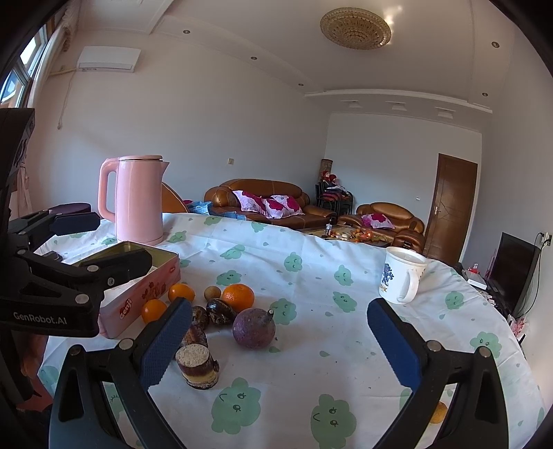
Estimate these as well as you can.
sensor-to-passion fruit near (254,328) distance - 22 cm
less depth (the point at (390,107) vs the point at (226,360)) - The point at (226,360)
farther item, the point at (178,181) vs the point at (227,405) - The point at (178,181)
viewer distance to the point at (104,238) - 44 cm
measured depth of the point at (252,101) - 285 cm
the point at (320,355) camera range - 23 cm
